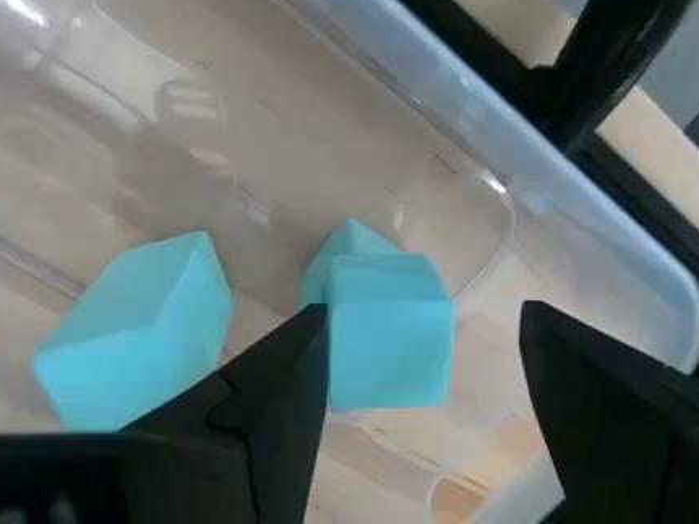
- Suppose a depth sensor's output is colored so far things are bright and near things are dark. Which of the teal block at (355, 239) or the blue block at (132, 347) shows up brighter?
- the teal block
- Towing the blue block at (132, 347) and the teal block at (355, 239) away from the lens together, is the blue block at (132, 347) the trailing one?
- yes
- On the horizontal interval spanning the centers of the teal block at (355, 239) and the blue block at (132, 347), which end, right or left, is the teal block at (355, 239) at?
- right
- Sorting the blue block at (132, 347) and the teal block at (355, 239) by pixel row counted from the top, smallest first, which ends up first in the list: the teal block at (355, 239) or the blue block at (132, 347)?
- the teal block
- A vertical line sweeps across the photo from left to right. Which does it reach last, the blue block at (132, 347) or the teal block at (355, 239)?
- the teal block
